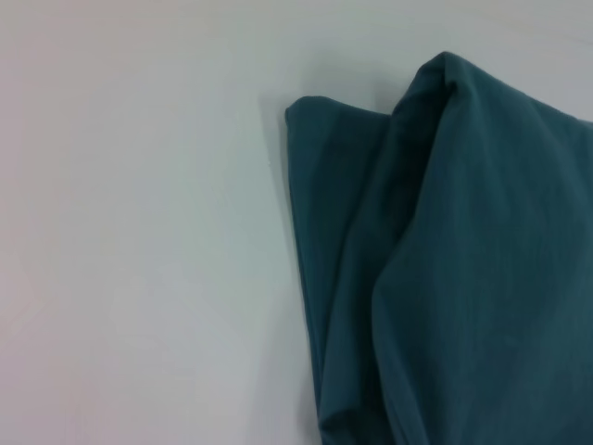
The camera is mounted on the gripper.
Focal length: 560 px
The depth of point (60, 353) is 18.7 centimetres.
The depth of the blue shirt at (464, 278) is 21.9 centimetres.
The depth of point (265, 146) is 25.5 centimetres.
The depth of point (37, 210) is 20.6 centimetres.
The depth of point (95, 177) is 22.0 centimetres.
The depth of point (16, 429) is 17.4 centimetres.
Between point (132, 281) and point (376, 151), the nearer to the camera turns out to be point (132, 281).
